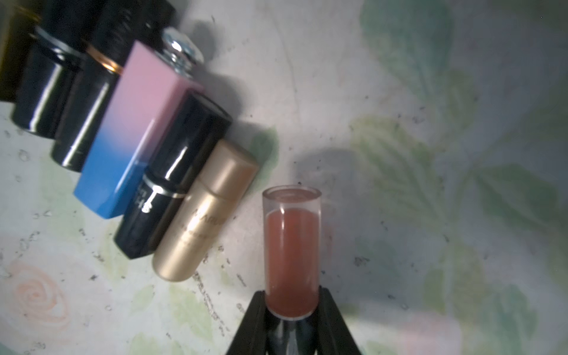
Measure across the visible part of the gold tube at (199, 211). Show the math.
True size ≈ 1.9 cm
Edges: (183, 202), (222, 225)
Size in the image = √((222 - 183)² + (225 - 202)²) = 45 px
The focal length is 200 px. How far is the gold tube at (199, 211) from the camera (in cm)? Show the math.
Depth = focal length · true size / size in the image = 200 · 1.9 / 45 = 8.4 cm
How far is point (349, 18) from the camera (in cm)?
7.9
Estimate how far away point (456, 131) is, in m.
0.081
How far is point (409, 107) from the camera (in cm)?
8.2
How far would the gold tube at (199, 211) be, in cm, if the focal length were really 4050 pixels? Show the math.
Depth = focal length · true size / size in the image = 4050 · 1.9 / 45 = 171.0 cm
